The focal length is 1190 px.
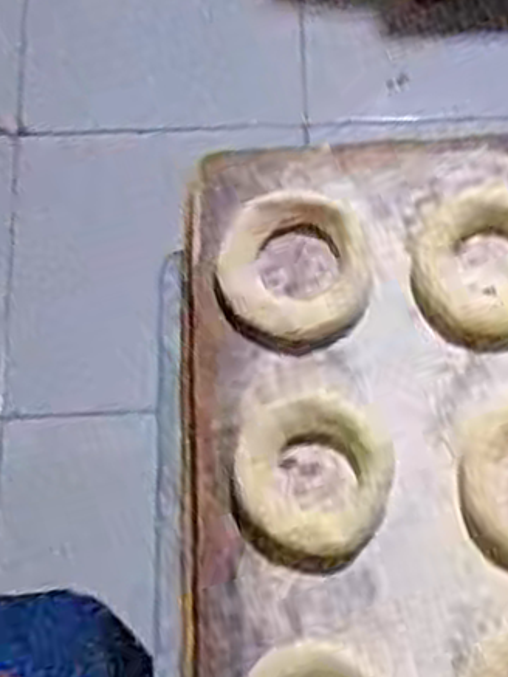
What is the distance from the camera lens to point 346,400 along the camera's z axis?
0.56 m

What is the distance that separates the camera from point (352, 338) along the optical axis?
0.57 metres

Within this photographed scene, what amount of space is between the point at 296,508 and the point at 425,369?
0.09 m

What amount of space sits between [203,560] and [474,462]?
0.13m

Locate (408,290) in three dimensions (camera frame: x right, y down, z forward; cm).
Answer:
(7.6, -2.4, 57.7)

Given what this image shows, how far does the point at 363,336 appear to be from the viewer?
572 millimetres

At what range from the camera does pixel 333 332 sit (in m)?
0.57

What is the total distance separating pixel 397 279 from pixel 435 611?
6.15 inches

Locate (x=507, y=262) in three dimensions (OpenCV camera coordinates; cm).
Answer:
(12.5, -3.7, 57.7)

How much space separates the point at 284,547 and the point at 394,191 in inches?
7.27

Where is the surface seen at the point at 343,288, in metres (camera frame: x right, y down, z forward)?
(0.044, -0.024, 0.576)

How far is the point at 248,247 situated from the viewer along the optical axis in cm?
58.1

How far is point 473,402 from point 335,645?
5.04 inches

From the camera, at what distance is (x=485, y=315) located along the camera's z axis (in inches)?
22.59

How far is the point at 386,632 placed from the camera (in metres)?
0.53

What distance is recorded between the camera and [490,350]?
22.46 inches

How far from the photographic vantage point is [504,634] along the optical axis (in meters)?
0.53
